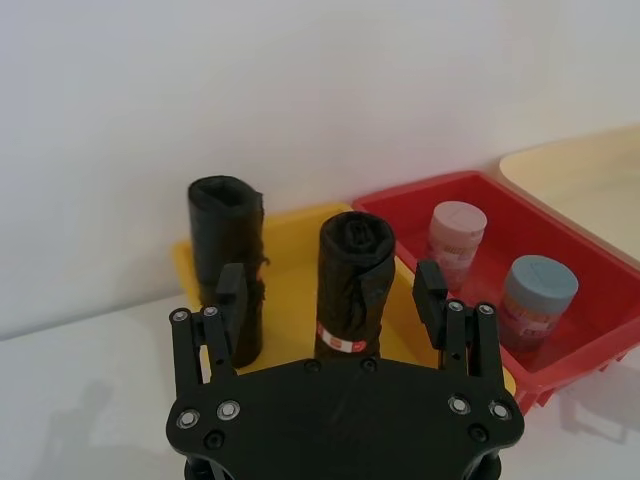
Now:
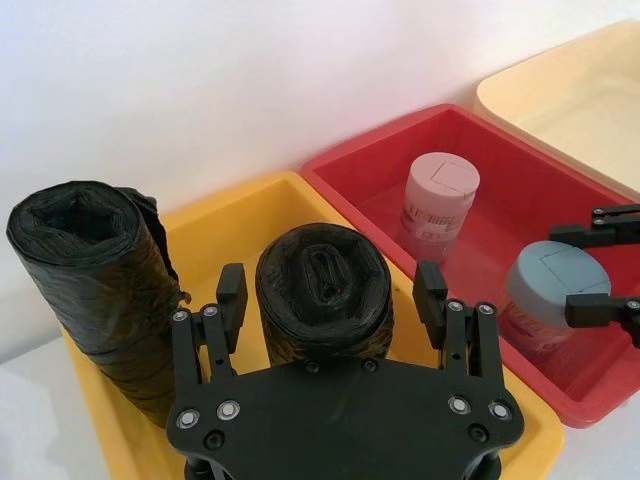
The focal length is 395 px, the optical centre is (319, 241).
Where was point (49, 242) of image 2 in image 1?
[209, 200]
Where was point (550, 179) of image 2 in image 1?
[550, 233]
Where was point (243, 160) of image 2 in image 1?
[311, 190]
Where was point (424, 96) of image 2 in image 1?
[455, 162]
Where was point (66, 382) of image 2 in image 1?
[164, 327]
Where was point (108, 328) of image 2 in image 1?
[223, 262]
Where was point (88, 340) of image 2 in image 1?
[206, 270]
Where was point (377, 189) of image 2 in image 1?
[411, 230]
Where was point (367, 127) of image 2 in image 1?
[407, 180]
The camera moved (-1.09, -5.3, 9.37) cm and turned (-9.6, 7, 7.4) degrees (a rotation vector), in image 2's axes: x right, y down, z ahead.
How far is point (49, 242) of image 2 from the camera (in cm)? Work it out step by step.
In image 1: (209, 200)
Lens distortion: small
Without the rotation = (209, 200) rotated by (9.6, -7, -7.4) degrees = (141, 147)
Disparity in y = 147 - 242 = -95 px
Pixels from centre = 147 - 241 = -94 px
Depth = (focal length × move down - pixels from centre × move ahead) / disparity = (395 × (-5.3) - (-94) × 9.37) / (-95) = (-2093.5 - (-880.78)) / (-95) = -1212.72 / (-95) = 12.8 cm
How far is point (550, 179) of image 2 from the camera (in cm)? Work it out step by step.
In image 1: (550, 233)
Lens distortion: small
Without the rotation = (550, 233) rotated by (9.6, -7, -7.4) degrees = (487, 143)
Disparity in x = 487 - 550 = -63 px
Pixels from centre = 487 - 319 = 168 px
Depth = (focal length × move right - pixels from centre × move ahead) / disparity = (395 × (-1.09) - 168 × 9.37) / (-63) = (-430.55 - 1574.16) / (-63) = -2004.71 / (-63) = 31.8 cm
